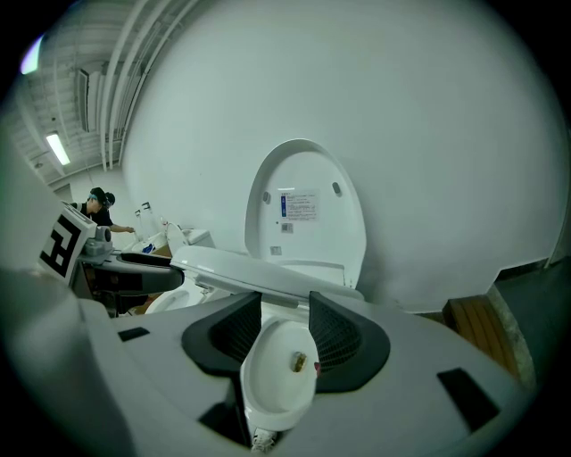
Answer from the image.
The spot at pixel (300, 267) is at a depth of 21.0 inches.
From the viewpoint of this photo, the spot at pixel (321, 300) is 3.5 inches away.
Straight-line distance, the spot at pixel (300, 267) to the spot at pixel (191, 224): 41.0 inches.
The offset in depth of the spot at pixel (191, 224) relative to the spot at pixel (338, 216) is 24.0 inches.
Measured point to point, the spot at pixel (264, 184) and the spot at pixel (266, 101) are 14.9 inches apart.
